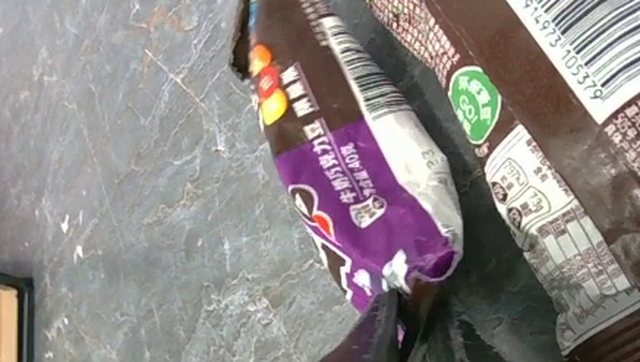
distance from camera to the brown candy bag at (626,129) in mm?
=> 106 mm
Give an estimate of the distance between the brown candy bag at (626,129) and the purple candy bag at (347,159). In mm, please.
=> 65 mm
How far into the scene is the surface at (620,93), counting from the camera in mm?
=> 107 mm
Who is nearer to the camera, the purple candy bag at (347,159) or the surface at (264,326)?
=> the purple candy bag at (347,159)
What's the depth of the surface at (570,15) in this frame in mm?
=> 116 mm
Camera distance of the surface at (182,159) in mm?
=> 271 mm
Camera-wise, the surface at (418,142) or the surface at (110,183), which is closer?
=> the surface at (418,142)
Length of the straight line joining the surface at (182,159) and the surface at (110,183) in mm?
=> 69 mm
